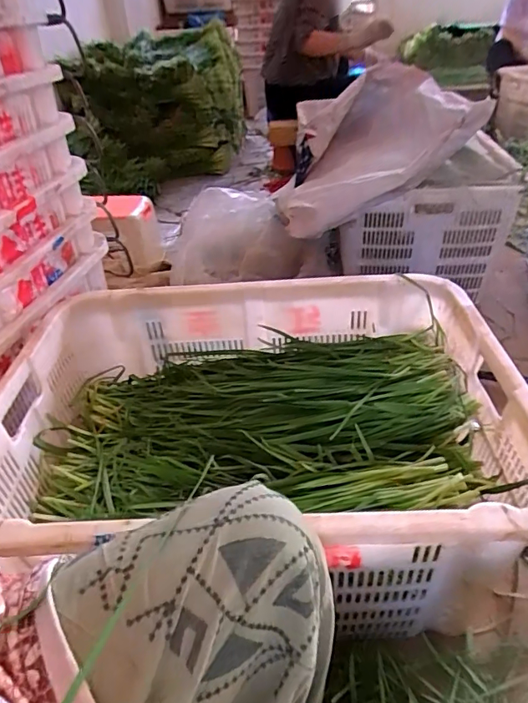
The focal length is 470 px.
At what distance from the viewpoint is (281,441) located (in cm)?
68.5

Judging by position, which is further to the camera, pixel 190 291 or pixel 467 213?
pixel 467 213

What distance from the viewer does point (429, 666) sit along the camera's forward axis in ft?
2.131

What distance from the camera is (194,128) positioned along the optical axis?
2.628 meters

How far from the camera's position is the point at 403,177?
1.086 metres

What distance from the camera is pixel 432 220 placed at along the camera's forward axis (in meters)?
1.240

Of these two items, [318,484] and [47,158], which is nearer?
[318,484]

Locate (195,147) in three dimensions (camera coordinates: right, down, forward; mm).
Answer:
(-386, -1157, 2665)

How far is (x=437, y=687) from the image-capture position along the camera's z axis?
631 mm

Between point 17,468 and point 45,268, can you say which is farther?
point 45,268

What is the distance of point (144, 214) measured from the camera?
165.7cm

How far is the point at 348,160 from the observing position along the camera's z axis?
52.51 inches

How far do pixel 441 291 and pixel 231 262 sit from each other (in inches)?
30.24

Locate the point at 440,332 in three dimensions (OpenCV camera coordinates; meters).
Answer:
(0.303, -0.032, 0.807)

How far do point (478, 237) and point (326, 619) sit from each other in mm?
1147

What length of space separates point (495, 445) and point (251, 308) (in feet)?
1.426

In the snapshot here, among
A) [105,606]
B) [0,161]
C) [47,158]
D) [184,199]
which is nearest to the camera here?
[105,606]

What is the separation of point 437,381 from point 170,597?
51.6cm

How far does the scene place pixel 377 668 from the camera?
0.646 metres

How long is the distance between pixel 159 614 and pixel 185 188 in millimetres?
2246

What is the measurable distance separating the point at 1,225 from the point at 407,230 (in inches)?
37.83

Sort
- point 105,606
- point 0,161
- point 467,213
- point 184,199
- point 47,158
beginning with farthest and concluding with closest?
point 184,199
point 467,213
point 47,158
point 0,161
point 105,606

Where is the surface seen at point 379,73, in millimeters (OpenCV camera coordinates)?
(407, -978, 1658)
